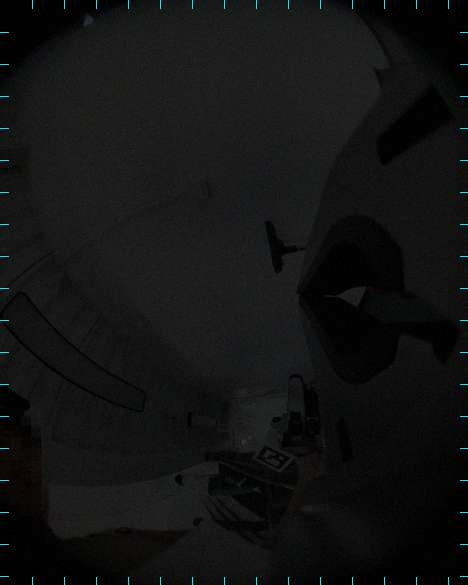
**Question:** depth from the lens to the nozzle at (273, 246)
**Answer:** 60.7 centimetres

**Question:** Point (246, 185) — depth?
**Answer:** 55.5 centimetres

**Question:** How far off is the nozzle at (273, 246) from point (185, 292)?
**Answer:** 64.8 centimetres

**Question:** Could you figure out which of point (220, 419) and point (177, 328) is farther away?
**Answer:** point (220, 419)

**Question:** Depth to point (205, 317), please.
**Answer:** 109.0 centimetres

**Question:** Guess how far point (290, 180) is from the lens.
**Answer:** 53.4 centimetres

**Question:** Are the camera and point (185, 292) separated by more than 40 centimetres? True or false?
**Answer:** true

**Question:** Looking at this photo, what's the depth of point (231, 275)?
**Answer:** 86.1 centimetres

